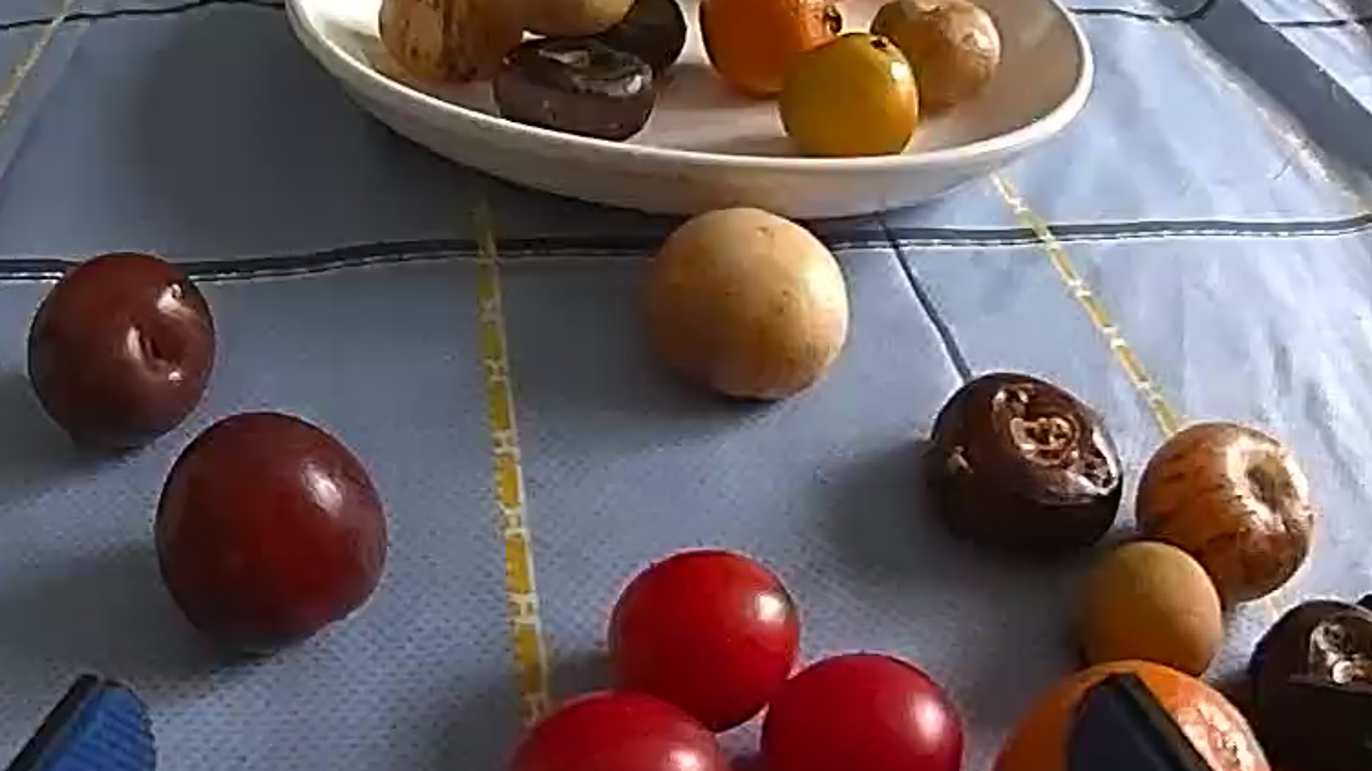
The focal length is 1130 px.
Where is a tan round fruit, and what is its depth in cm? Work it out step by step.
Pixel: (738, 298)
Opposite edges: (651, 272), (845, 336)
Span in pixels = √((845 - 651)² + (336 - 272)²) = 204 px
Physical span ≈ 4.3 cm
Distance = focal length · physical span / span in pixels = 1130 · 4.3 / 204 = 23.8 cm
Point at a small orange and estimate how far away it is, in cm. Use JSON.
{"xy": [770, 0], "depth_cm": 31.0}
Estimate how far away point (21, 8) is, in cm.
38.7
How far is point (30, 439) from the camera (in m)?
0.220
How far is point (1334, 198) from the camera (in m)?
0.347
